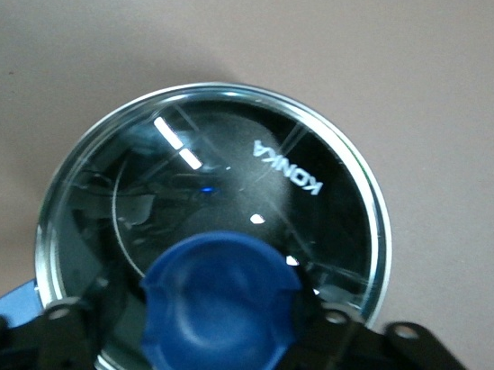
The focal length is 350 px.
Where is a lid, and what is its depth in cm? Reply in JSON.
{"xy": [193, 158], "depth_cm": 17.8}
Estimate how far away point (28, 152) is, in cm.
24.1
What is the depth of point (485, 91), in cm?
25.1
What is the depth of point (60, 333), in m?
0.102
